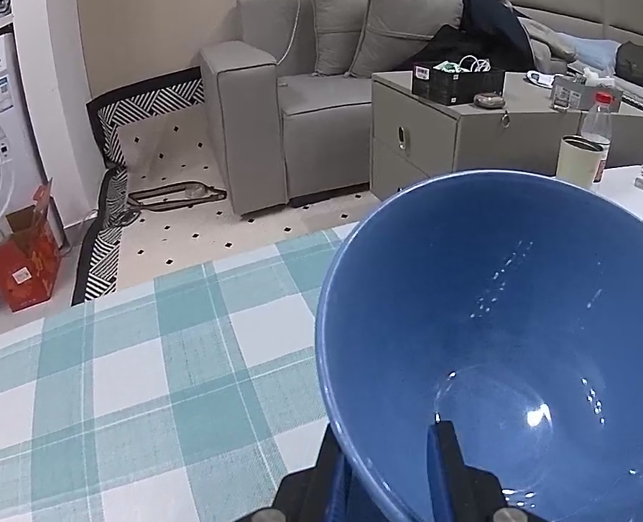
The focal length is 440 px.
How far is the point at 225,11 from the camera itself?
172.1 centimetres

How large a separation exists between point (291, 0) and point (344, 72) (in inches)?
16.52

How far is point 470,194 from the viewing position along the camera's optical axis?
0.577ft

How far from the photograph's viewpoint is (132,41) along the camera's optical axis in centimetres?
165.9

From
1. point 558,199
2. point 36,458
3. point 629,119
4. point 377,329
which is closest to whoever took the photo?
point 377,329

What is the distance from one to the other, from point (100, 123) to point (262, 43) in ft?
2.571

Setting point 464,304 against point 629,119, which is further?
point 629,119

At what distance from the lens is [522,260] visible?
0.186 metres

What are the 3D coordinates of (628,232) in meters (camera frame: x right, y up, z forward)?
(0.135, 0.017, 0.162)

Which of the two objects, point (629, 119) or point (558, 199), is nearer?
point (558, 199)

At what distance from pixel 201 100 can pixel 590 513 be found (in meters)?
2.094

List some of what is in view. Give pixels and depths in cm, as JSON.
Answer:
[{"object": "green-checked tablecloth", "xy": [108, 390], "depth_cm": 36.5}]

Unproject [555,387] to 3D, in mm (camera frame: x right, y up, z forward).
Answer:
(109, -58, 180)

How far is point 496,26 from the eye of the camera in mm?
1428

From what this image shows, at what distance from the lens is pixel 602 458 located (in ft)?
0.484

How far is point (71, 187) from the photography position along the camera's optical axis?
1.420 m

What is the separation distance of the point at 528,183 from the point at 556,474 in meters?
0.129

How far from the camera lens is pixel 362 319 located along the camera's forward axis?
0.477 feet
